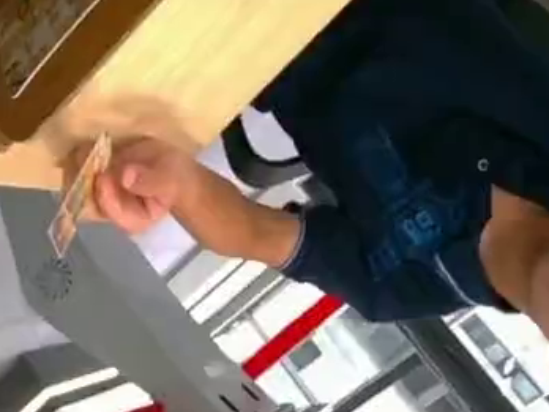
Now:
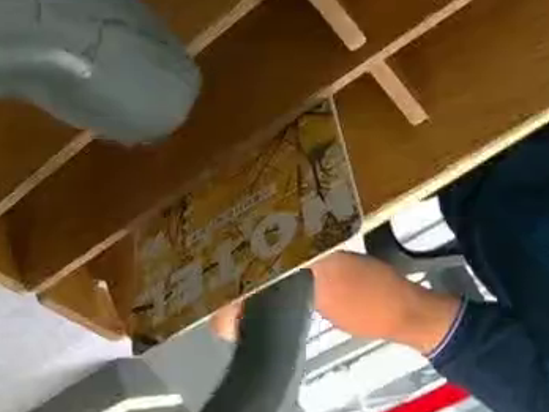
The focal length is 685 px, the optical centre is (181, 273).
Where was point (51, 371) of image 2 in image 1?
out of view
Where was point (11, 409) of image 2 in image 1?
out of view
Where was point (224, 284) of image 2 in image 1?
[67, 18]
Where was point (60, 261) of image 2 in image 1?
out of view
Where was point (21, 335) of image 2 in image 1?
out of view
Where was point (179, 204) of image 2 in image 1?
out of view
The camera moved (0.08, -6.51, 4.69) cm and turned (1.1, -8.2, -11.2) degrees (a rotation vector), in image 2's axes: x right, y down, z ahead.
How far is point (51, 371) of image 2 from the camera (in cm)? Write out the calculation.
In image 1: out of view, so can't triangulate
Depth ≈ 296.2 cm
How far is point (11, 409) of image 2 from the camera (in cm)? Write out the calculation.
In image 1: out of view, so can't triangulate
Depth ≈ 324.6 cm
